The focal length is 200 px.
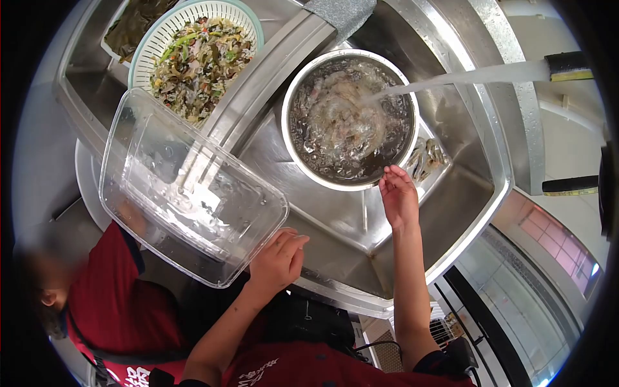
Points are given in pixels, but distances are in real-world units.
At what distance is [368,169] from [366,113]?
117 mm

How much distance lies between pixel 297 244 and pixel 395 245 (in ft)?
0.585

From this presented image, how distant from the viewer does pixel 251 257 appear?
0.803ft

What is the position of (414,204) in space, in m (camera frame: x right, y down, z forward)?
(0.177, 0.021, 0.316)

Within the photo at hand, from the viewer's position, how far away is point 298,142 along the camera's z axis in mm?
361

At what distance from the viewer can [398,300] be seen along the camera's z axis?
0.299 m

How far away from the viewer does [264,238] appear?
0.235 metres

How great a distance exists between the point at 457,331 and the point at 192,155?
4.339 m

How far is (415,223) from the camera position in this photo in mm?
310

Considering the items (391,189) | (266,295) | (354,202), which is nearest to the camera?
(266,295)

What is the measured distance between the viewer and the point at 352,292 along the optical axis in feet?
1.277

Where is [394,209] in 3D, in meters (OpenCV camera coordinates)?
(0.146, 0.030, 0.339)

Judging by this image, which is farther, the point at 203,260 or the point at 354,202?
the point at 354,202

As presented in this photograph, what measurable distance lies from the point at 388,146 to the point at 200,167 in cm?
35.2

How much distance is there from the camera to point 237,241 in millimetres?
282

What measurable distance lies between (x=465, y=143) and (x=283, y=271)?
58.1 centimetres

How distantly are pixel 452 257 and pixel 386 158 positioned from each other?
1.025ft

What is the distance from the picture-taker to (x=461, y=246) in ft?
1.277

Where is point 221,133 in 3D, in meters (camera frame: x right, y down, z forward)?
(-0.113, -0.073, 0.217)

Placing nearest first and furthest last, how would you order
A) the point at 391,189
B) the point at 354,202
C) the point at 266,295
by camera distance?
1. the point at 266,295
2. the point at 391,189
3. the point at 354,202

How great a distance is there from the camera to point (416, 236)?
308 mm

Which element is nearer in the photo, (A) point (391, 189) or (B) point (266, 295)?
(B) point (266, 295)
